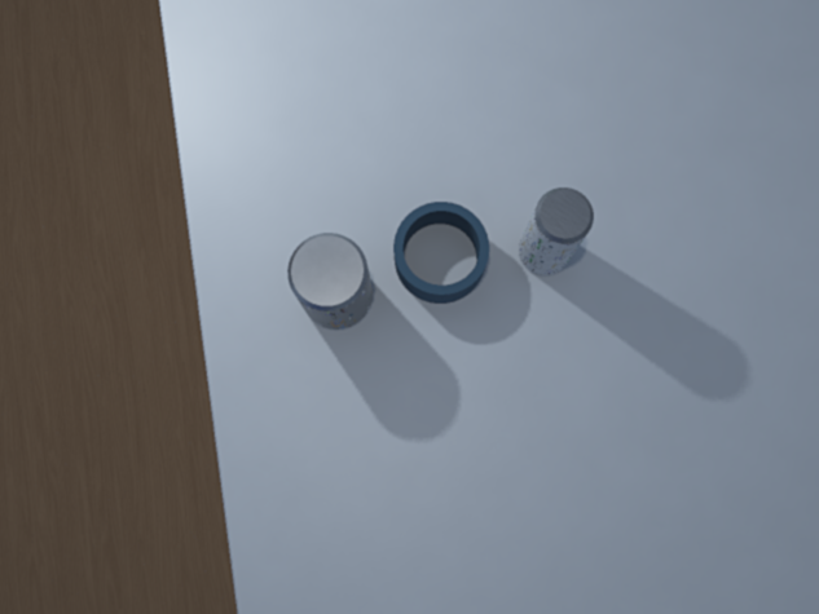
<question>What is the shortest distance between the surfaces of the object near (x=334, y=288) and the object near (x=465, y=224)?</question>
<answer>3 cm</answer>
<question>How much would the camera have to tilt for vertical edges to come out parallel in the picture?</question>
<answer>79 deg</answer>
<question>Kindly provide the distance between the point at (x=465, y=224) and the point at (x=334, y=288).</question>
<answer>17 cm</answer>
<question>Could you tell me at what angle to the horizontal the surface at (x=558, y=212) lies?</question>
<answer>0 deg</answer>
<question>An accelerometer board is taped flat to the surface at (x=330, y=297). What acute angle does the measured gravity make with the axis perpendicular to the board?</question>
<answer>1 deg</answer>
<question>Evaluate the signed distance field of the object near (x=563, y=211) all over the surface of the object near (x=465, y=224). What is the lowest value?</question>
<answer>3 cm</answer>
